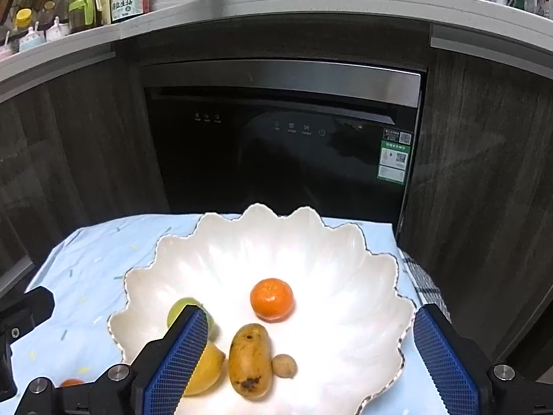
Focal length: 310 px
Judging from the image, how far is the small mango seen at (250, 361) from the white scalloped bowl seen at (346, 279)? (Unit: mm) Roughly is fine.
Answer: It comes to 146 mm.
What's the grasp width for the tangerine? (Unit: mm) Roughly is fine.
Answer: Just about 44 mm.
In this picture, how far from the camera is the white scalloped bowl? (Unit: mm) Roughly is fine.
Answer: It's roughly 338 mm from the lens.
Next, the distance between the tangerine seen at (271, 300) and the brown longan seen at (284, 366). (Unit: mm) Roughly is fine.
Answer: Just about 70 mm.
